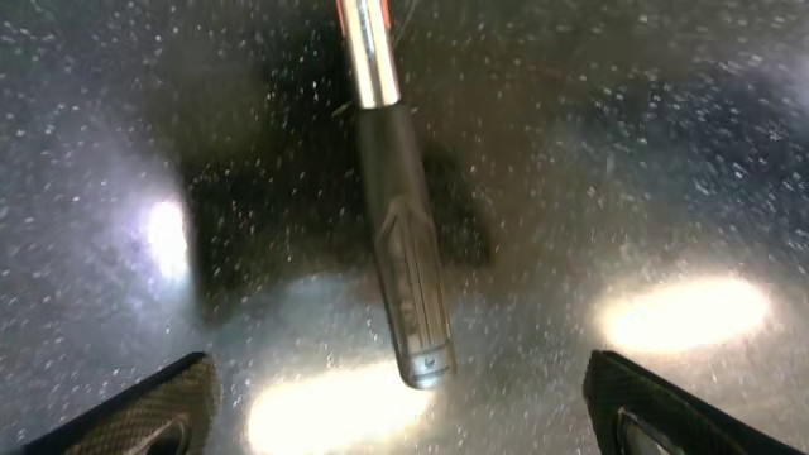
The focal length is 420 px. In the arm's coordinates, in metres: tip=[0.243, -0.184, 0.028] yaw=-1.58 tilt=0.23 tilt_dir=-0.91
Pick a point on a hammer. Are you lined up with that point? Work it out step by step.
Hammer: pixel (403, 278)
Spot straight below the gripper: (390, 307)
Offset right in the image ≈ 0.001 m
Offset up in the image ≈ 0.018 m
Image right, in the arm's axes = (cos(yaw), sin(yaw)) = (cos(-1.58), sin(-1.58)) = (-0.009, -1.000)
Image up, in the arm's axes = (-sin(yaw), cos(yaw)) = (1.000, -0.009)
Move = offset right · image right + offset up · image up = 0.001 · (-0.009, -1.000) + 0.018 · (1.000, -0.009) = (0.018, -0.001) m
Goal = tip + move = (0.243, -0.184) + (0.018, -0.001) = (0.261, -0.185) m
Length of the move = √(0.018² + (-0.001)²) = 0.018 m
Lined up (within 0.02 m)? 0.018 < 0.02, so yes
